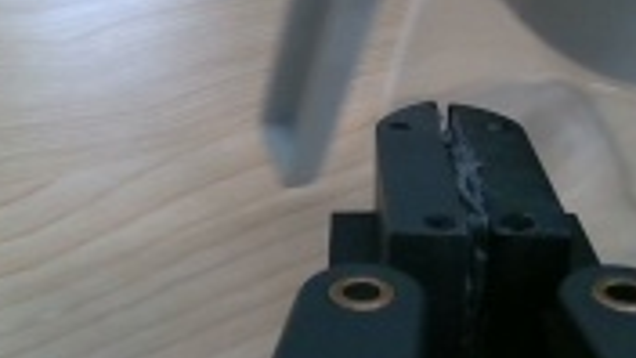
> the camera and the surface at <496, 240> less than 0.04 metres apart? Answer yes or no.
No.
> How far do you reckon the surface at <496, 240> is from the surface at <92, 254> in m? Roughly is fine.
0.12 metres.
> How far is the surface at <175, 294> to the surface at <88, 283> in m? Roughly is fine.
0.02 metres.
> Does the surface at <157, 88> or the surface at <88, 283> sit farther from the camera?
The surface at <157, 88>.
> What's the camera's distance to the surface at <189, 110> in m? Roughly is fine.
0.21 metres.
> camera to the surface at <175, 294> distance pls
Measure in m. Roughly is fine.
0.17 metres.
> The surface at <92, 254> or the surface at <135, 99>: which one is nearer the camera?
The surface at <92, 254>.
